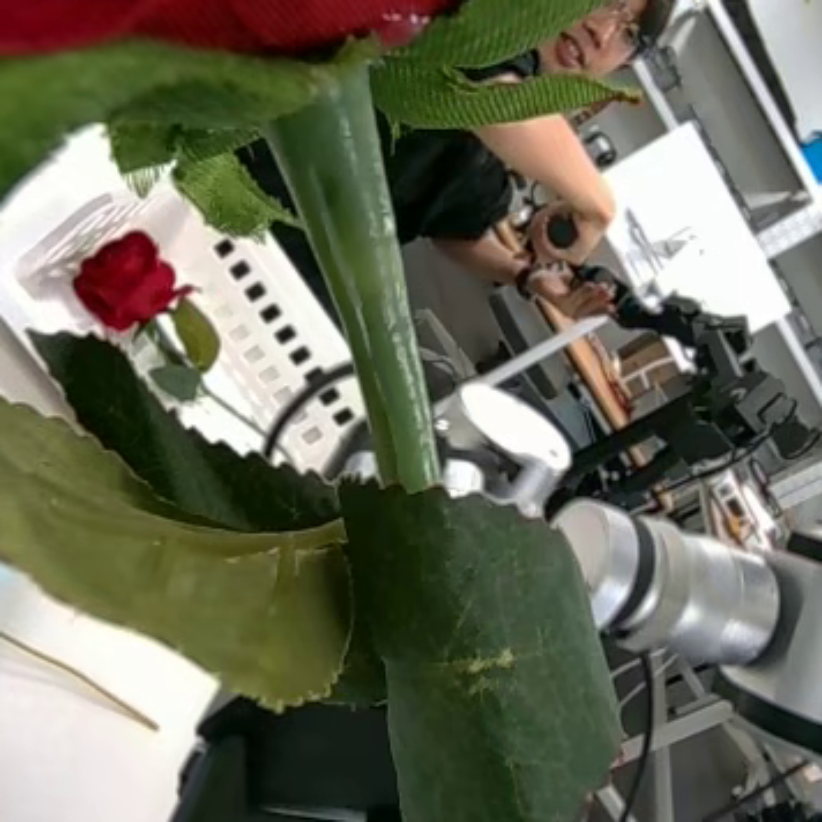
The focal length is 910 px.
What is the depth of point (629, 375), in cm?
380.1
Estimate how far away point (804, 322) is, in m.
4.770
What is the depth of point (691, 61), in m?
4.770
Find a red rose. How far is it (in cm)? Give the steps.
Position in the image: (128, 282)
Opposite edges: (88, 311), (159, 259)
Span in pixels = sqrt((159 - 88)^2 + (311 - 259)^2) = 88 px
Real span: about 7.0 cm
Depth = focal length * real span / span in pixels = 910 * 7.0 / 88 = 72.4 cm
